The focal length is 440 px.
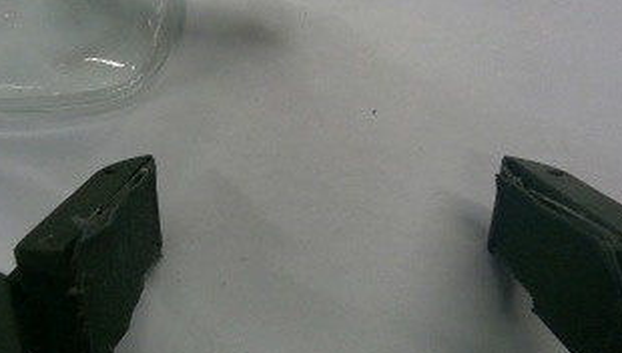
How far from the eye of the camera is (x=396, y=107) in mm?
124

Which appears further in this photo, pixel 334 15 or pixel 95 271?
pixel 334 15

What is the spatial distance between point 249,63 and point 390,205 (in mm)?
59

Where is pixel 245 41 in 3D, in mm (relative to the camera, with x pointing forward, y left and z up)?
(132, 20, 42)

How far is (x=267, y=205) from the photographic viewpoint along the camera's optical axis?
110 mm

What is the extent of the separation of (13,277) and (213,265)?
47mm

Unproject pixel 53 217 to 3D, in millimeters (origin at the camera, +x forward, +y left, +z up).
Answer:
(66, 40, -6)

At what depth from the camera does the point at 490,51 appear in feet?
0.44

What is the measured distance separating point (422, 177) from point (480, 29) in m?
0.06

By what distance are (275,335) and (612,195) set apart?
0.303 feet

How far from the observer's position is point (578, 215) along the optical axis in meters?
0.07

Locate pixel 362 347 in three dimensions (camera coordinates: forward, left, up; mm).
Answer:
(98, -11, -38)

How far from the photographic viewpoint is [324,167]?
0.12 m

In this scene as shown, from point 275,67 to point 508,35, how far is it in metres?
0.07

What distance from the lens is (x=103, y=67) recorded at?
0.13 metres

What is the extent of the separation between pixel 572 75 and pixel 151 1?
0.13 m

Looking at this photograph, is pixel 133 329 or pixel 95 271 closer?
pixel 95 271

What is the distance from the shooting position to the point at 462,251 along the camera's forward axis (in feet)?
0.35

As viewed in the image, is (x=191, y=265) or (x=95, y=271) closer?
(x=95, y=271)

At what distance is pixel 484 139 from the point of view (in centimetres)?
12.1

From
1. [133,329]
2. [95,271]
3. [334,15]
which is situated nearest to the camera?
[95,271]

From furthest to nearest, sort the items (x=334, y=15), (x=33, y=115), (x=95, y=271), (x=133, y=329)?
(x=334, y=15) → (x=33, y=115) → (x=133, y=329) → (x=95, y=271)

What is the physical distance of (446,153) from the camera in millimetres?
118
